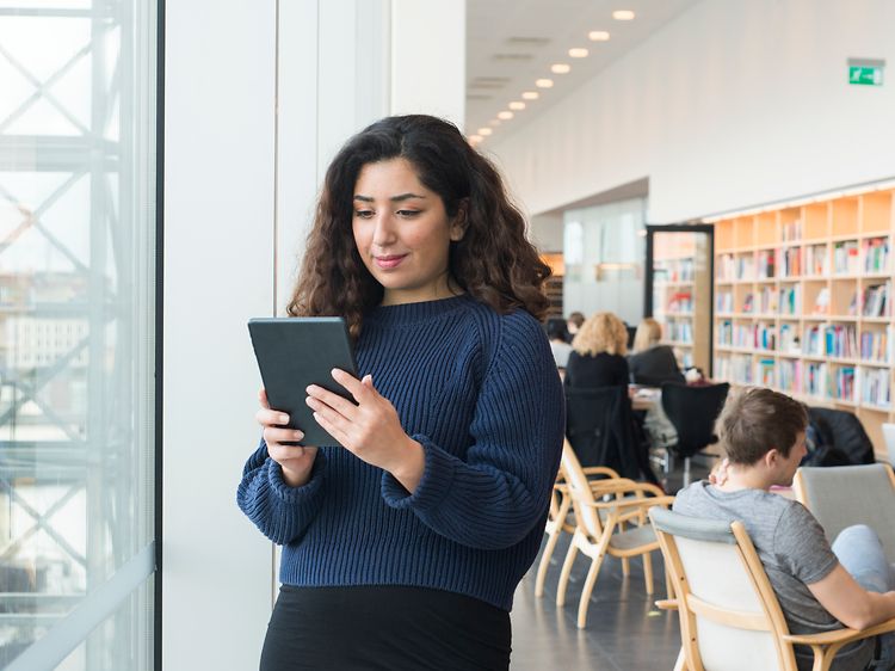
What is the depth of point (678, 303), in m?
13.453
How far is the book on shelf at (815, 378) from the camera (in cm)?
1043.0
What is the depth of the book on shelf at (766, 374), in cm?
1154.7
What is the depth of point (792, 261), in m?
10.859
